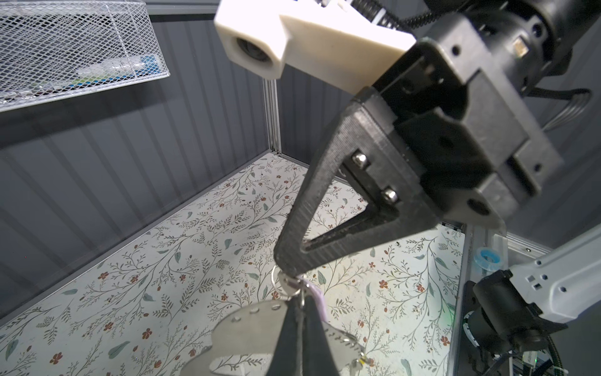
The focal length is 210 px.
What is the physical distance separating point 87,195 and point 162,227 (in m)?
0.17

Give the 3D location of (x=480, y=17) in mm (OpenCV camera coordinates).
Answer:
(86, -76, 100)

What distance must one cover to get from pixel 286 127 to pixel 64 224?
684 millimetres

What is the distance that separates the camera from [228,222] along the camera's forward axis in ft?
1.96

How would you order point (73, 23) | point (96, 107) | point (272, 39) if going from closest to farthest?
point (272, 39)
point (73, 23)
point (96, 107)

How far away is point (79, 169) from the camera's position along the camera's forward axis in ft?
1.48

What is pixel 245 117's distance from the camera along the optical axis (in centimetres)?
77.4

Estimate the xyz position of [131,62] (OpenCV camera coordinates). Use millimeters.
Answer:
(-300, -208, 374)

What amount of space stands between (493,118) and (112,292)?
0.65m

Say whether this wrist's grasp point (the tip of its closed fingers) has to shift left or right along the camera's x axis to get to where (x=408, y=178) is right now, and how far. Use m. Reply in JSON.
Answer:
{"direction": "right", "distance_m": 0.048}

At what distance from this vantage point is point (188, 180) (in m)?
0.67

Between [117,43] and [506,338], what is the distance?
75.7cm

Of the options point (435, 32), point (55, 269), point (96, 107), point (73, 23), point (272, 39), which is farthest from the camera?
point (55, 269)

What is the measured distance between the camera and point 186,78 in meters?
0.56

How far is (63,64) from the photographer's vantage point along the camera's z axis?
1.053ft

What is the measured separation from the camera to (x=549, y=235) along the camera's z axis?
0.52 meters

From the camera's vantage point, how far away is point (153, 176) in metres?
0.58

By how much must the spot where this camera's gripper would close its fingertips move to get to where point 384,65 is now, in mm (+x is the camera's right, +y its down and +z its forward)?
(39, -104, 4)

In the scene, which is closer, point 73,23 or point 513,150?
point 513,150

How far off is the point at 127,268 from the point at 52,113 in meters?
0.33

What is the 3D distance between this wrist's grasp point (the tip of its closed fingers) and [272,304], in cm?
1.5

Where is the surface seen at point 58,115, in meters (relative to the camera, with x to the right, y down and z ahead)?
(-0.459, -0.127, 0.399)

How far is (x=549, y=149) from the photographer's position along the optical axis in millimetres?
71

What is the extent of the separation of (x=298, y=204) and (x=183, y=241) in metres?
0.55

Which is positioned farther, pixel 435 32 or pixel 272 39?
pixel 272 39

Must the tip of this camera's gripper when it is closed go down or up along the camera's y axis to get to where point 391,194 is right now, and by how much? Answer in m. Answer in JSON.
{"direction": "up", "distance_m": 0.047}
